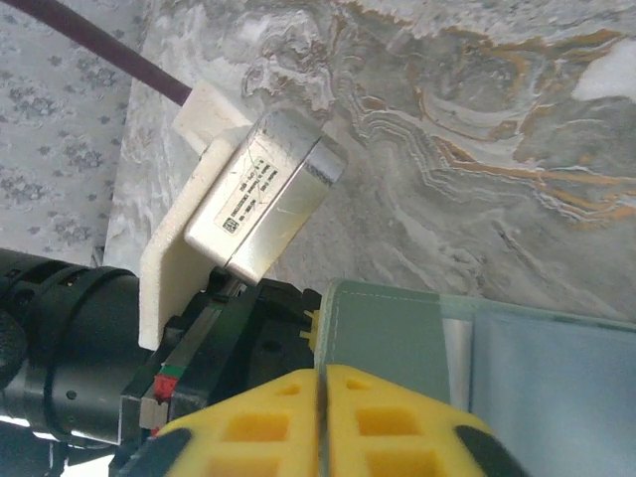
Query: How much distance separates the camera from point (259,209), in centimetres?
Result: 9.9 centimetres
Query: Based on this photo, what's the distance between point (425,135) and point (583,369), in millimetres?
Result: 98 millimetres
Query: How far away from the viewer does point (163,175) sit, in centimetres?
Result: 38.4 centimetres
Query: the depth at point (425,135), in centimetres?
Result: 15.8 centimetres
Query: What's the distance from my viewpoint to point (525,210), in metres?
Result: 0.127 metres
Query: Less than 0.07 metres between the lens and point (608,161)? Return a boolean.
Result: false
